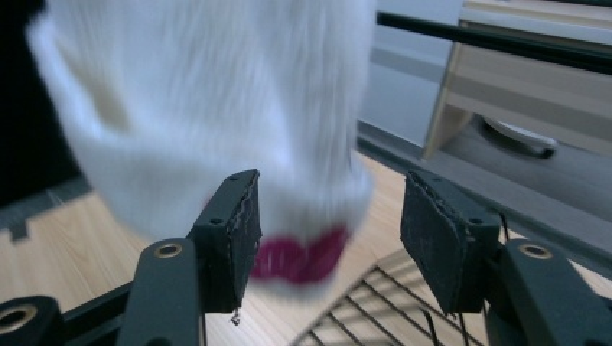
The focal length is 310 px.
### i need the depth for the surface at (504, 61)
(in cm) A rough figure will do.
around 121 cm

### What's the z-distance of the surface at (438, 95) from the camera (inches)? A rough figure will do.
around 56 in

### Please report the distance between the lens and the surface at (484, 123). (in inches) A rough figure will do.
around 76 in

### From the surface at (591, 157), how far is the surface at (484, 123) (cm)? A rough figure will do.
around 54 cm

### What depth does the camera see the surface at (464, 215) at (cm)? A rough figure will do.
around 8 cm

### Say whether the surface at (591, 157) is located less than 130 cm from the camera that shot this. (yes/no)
no

